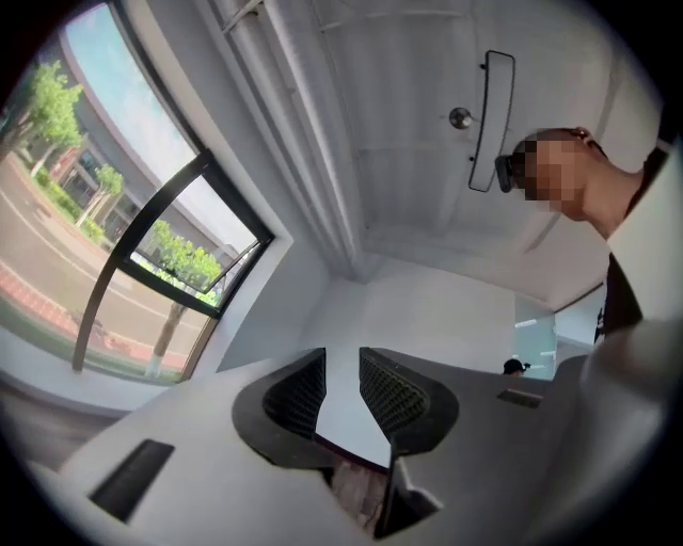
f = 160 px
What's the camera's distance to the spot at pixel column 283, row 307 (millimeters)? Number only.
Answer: 1492
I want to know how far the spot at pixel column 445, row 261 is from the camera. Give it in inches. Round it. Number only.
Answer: 82
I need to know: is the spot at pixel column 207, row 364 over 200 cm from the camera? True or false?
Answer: false
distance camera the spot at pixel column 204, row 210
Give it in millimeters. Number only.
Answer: 947
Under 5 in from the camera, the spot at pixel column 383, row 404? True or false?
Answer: true
